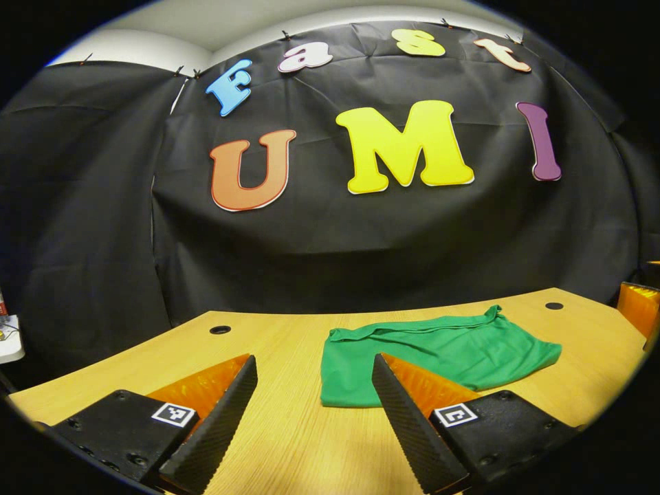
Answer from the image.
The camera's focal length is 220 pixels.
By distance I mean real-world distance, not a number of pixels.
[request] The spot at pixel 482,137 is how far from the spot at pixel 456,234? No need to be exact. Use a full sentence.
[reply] The actual distance between the spot at pixel 456,234 and the spot at pixel 482,137 is close to 31 centimeters.
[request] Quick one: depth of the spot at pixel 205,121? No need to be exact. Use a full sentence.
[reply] The camera is separated from the spot at pixel 205,121 by 63 centimeters.
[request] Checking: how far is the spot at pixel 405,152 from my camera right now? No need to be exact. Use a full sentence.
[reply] The distance between the lens and the spot at pixel 405,152 is 50 centimeters.
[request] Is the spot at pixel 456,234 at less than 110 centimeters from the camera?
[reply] Yes.
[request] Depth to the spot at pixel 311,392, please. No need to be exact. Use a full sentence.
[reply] From the lens, the spot at pixel 311,392 is about 23 centimeters away.
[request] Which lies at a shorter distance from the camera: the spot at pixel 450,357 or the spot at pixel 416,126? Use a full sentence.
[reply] Looking at the spot at pixel 450,357 and the spot at pixel 416,126, the camera sits closer to the spot at pixel 450,357.
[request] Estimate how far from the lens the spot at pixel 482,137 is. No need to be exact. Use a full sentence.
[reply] From the viewpoint of this photo, the spot at pixel 482,137 is 41 centimeters away.
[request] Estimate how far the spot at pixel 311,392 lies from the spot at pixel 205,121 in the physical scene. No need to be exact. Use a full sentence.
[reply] The Euclidean distance from the spot at pixel 205,121 to the spot at pixel 311,392 measures 100 centimeters.
